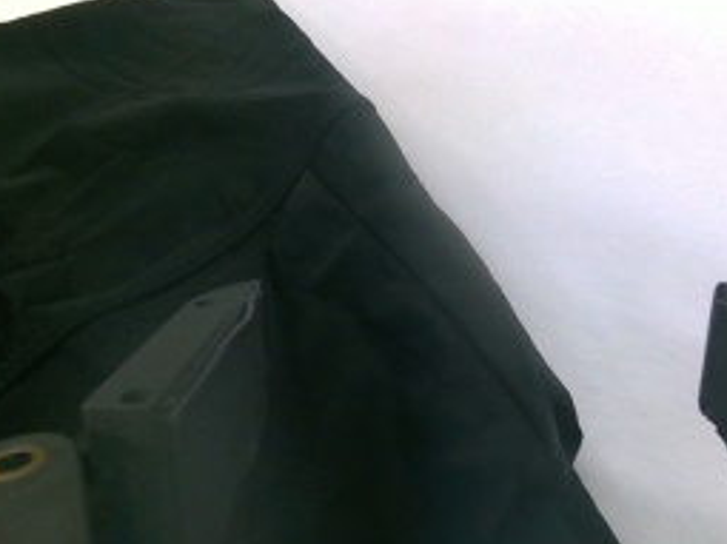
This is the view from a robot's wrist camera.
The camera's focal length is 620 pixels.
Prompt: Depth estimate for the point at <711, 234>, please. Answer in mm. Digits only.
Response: 169

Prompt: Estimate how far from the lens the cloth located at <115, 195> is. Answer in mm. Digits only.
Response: 189

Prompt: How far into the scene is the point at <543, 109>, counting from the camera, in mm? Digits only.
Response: 203

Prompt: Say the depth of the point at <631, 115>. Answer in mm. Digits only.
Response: 198

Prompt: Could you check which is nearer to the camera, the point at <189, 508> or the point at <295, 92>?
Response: point at <189, 508>

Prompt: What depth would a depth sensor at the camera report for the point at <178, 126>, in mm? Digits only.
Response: 196

